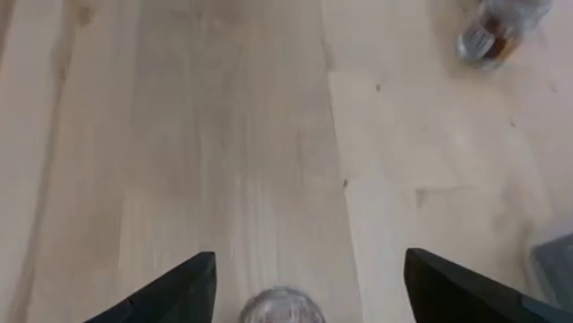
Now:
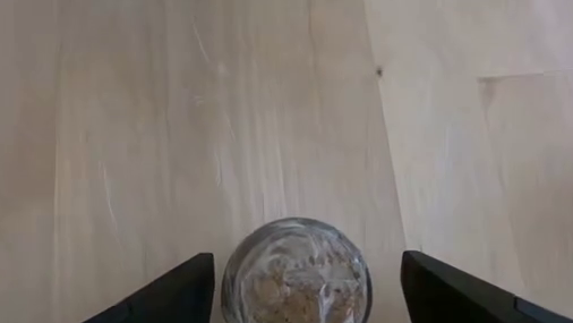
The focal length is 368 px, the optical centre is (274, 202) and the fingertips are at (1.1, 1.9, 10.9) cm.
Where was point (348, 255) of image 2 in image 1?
[311, 311]
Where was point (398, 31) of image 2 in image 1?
[359, 155]
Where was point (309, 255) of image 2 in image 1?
[288, 310]
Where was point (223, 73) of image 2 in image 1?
[238, 182]
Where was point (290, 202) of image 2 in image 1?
[281, 276]
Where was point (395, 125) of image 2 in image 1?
[356, 221]
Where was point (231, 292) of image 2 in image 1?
out of view
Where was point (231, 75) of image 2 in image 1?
[244, 184]
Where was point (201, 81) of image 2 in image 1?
[223, 188]
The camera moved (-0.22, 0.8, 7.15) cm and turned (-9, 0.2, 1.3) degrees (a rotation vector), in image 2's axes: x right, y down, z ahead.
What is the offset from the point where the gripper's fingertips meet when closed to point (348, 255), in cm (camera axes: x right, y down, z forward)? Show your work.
Match in image 1: (311, 311)
Lens distortion: small
Without the rotation = (311, 311) rotated by (9, -0.2, -1.3) degrees = (310, 250)
Shift in x = 310 - 348 = -38 px
Pixels from centre = 310 - 274 = 36 px
Depth = (focal length * move right - pixels from centre * move ahead) / shift = (368 * (-0.22) - 36 * 7.15) / (-38) = (-80.96 - 257.4) / (-38) = -338.36 / (-38) = 8.9 cm
Right of the camera = (x - centre x) * depth / focal length = (348 - 274) * 8.9 / 368 = 1.8 cm
Down from the camera = (y - centre y) * depth / focal length = (255 - 202) * 8.9 / 368 = 1.3 cm
Offset = (right, down, depth) - fingertips = (1.8, 1.3, 8.9) - (1.1, 1.9, 10.9) = (0.7, -0.6, -2.0) cm
Would closing now pinch that exact spot? maybe
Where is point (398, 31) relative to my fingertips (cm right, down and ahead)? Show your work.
Match in image 1: (359, 155)
Lens distortion: small
Without the rotation = (359, 155) rotated by (9, -0.2, -1.3) degrees = (359, 93)
Shift in y = 93 - 31 = 62 px
Pixels from centre = 93 - 202 = -109 px
Depth = (focal length * move down - pixels from centre * move ahead) / shift = (368 * 0.8 - (-109) * 7.15) / 62 = (294.4 - (-779.35)) / 62 = 1073.75 / 62 = 17.3 cm
Right of the camera = (x - centre x) * depth / focal length = (398 - 274) * 17.3 / 368 = 5.8 cm
Down from the camera = (y - centre y) * depth / focal length = (31 - 202) * 17.3 / 368 = -8.0 cm
Offset = (right, down, depth) - fingertips = (5.8, -8.0, 17.3) - (1.1, 1.9, 10.9) = (4.7, -9.9, 6.4) cm
Would closing now pinch that exact spot? no
